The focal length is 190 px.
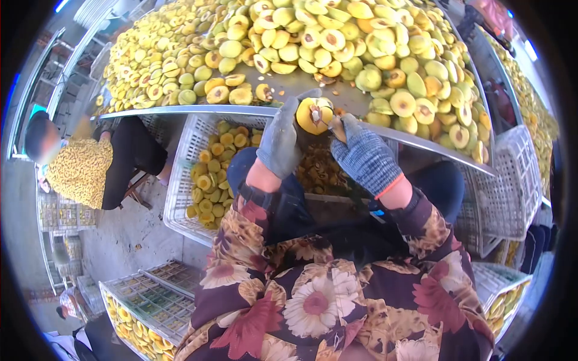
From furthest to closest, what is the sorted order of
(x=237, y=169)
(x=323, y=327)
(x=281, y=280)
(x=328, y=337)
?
(x=237, y=169) > (x=281, y=280) > (x=323, y=327) > (x=328, y=337)

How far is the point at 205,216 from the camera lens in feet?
2.370

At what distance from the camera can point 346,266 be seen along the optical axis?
0.766ft

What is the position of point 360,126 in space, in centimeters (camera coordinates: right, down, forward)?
(11.7, -8.3, 25.3)

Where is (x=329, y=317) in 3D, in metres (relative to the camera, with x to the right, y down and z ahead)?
(0.054, 0.155, 0.166)

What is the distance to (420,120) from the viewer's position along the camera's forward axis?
33.3 cm

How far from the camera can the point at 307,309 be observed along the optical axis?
7.04 inches

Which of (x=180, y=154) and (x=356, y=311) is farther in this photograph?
(x=180, y=154)

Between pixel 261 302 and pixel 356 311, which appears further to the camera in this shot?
pixel 261 302

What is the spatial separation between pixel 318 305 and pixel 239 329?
9.7 cm

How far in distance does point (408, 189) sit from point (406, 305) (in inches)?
6.62

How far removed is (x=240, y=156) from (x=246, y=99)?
15.5cm

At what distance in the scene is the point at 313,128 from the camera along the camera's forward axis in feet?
0.968

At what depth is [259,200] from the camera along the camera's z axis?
0.294m

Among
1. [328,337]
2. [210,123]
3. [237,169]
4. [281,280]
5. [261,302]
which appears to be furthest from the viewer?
[210,123]

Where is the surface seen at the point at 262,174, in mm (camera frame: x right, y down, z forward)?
(-31, -12, 287)

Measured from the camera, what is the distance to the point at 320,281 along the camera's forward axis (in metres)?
0.222

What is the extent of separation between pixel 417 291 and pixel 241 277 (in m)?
0.265

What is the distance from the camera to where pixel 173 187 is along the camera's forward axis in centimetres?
64.1

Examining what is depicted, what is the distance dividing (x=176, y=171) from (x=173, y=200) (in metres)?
0.121

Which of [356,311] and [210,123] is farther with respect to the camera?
[210,123]

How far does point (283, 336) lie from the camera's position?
0.478ft

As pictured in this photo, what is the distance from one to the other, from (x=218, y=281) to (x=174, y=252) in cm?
89.9
